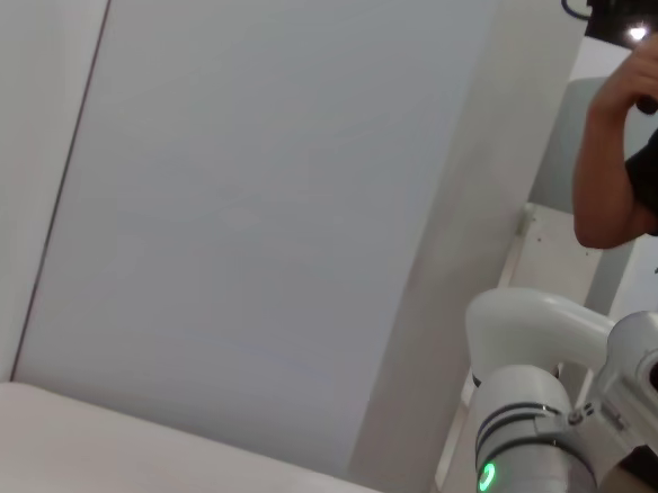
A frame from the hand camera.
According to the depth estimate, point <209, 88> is 743 mm from the camera.
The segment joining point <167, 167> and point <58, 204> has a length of 127 mm.
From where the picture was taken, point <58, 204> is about 756 mm away.
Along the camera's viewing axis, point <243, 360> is 764 mm out.
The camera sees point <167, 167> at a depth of 750 mm.
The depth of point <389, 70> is 739 mm.
